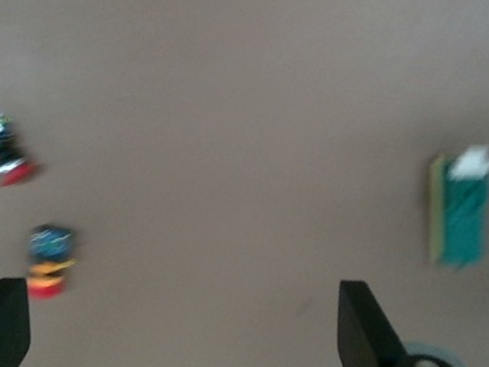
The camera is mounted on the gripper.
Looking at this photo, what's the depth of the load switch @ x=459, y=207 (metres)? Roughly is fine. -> 0.59m.
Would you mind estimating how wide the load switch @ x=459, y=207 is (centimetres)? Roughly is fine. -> 6cm.
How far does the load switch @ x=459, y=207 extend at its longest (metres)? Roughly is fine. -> 0.14m.
